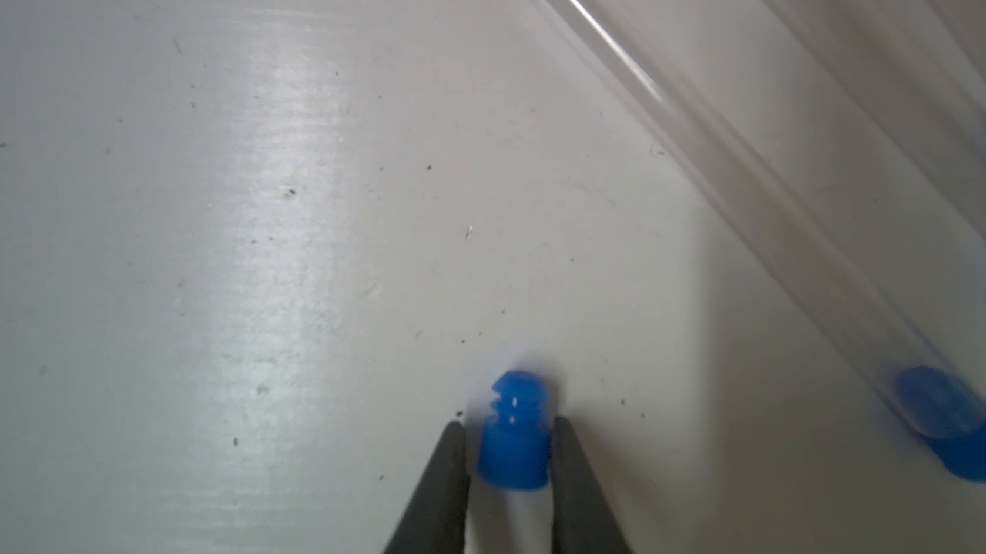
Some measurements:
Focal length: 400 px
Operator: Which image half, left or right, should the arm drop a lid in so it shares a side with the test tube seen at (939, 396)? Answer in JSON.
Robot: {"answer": "right"}
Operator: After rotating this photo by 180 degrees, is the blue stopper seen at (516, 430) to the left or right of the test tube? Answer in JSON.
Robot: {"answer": "right"}
